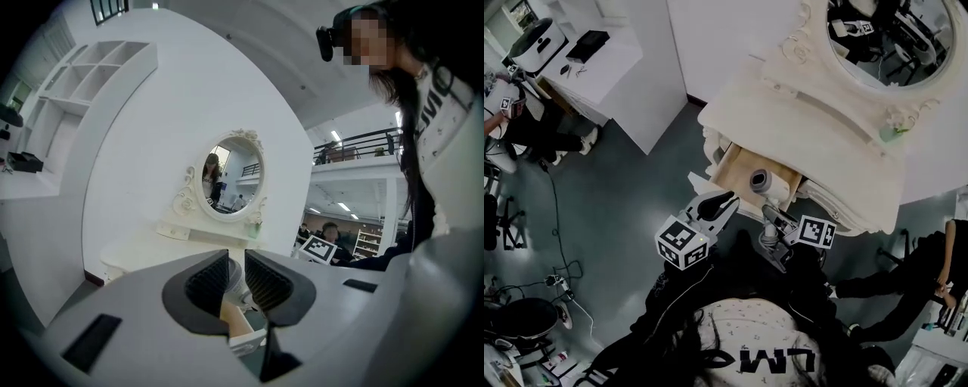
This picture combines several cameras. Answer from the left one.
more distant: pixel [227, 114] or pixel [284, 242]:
pixel [284, 242]
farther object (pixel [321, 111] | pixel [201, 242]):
pixel [321, 111]
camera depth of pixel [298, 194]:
110.7 cm
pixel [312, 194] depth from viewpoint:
432.7 cm
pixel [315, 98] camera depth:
315.2 cm
